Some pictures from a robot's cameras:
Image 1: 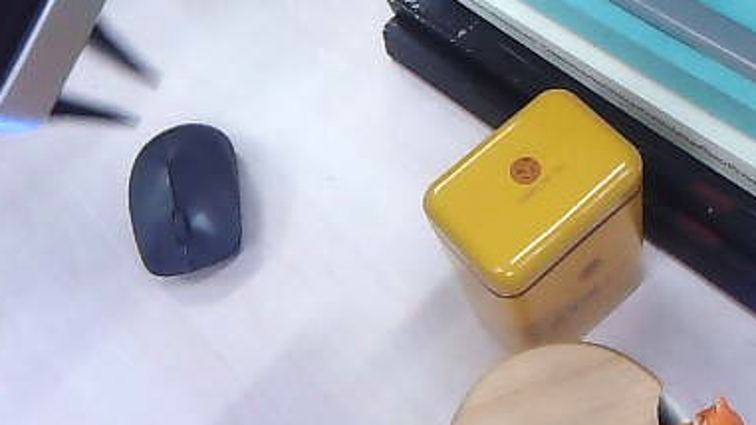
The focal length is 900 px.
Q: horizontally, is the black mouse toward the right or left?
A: Left
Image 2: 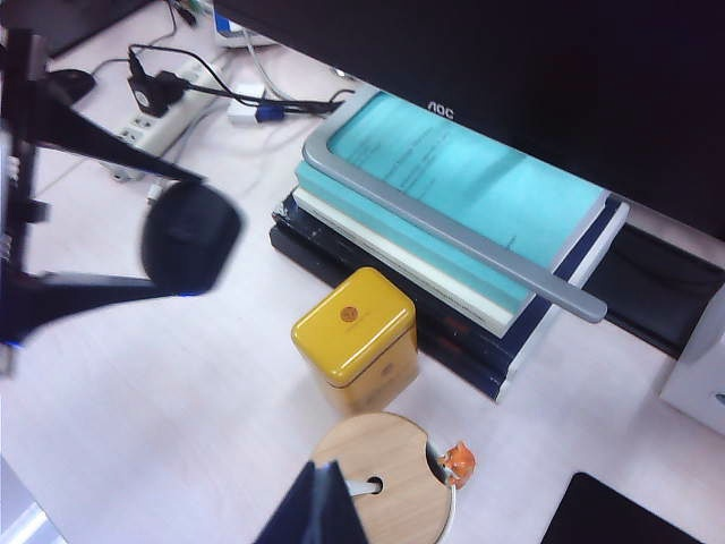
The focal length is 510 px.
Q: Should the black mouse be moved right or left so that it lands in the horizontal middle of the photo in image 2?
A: Right
